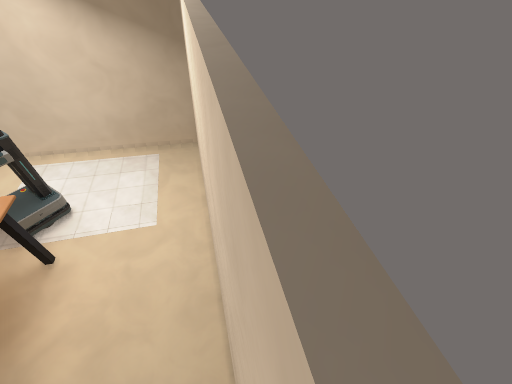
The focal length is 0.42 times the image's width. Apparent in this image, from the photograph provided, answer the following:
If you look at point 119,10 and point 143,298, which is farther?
point 119,10

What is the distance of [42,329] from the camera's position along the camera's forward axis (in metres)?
1.724

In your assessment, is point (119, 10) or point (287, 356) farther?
point (119, 10)

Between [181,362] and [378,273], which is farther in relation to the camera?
[181,362]

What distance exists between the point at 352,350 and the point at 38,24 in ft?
11.437

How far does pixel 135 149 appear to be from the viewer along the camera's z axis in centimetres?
335.3

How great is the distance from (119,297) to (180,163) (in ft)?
5.947

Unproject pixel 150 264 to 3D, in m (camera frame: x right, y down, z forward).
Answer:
(-0.984, 0.676, 2.138)

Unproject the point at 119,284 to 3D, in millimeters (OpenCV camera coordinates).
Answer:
(-1186, 804, 1992)

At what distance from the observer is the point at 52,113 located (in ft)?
9.191

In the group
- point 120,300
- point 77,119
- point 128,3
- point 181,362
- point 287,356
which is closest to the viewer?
point 287,356

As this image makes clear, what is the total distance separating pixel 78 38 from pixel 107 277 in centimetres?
243.8

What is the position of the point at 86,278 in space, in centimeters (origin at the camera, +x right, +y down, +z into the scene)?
(-148.5, 75.8, 200.9)

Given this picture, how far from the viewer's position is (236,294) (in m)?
0.516

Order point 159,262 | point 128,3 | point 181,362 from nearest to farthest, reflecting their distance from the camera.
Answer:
point 181,362, point 159,262, point 128,3

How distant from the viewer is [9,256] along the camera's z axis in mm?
2101

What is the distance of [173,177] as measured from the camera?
2.989m

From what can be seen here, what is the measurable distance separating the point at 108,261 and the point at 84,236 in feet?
1.410

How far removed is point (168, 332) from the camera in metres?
1.765

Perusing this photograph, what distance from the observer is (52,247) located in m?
2.191

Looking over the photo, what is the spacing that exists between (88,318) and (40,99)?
8.348 feet

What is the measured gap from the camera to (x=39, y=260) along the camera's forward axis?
6.868 ft

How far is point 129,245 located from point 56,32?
7.437 feet
